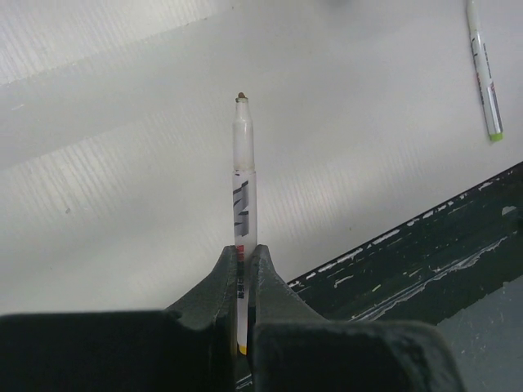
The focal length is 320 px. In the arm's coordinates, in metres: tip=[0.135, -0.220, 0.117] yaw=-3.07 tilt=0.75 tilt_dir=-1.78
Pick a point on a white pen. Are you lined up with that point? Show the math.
White pen: at (243, 175)
Spot straight below the gripper: (220, 215)
Error right in the image ≈ -0.004 m
Error up in the image ≈ 0.036 m
Image right, in the arm's axes = (cos(yaw), sin(yaw)) = (cos(-3.07), sin(-3.07)) = (-0.997, -0.072)
Image up, in the arm's axes = (-sin(yaw), cos(yaw)) = (0.072, -0.997)
Move = error right × image right + error up × image up = -0.004 × (-0.997, -0.072) + 0.036 × (0.072, -0.997) = (0.007, -0.036) m
New position = tip + move = (0.135, -0.220) + (0.007, -0.036) = (0.142, -0.256) m
Distance to move = √(0.007² + (-0.036)²) = 0.037 m
Lined up (within 0.02 m)? 0.037 ≥ 0.02, so no
